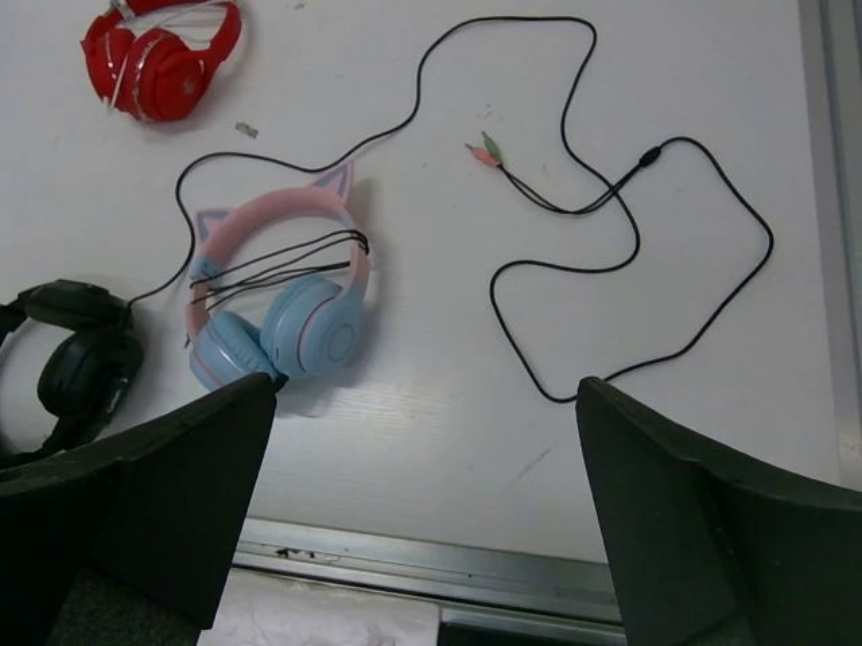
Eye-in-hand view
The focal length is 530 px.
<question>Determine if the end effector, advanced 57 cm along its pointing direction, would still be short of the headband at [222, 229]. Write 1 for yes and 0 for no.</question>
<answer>0</answer>
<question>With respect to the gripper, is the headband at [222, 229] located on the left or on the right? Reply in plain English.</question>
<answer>Left for the headband at [222, 229].</answer>
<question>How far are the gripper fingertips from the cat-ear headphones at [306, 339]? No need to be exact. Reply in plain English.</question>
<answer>approx 28 cm</answer>
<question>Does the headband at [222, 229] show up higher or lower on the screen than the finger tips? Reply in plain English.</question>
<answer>The headband at [222, 229] is higher in the photo.</answer>
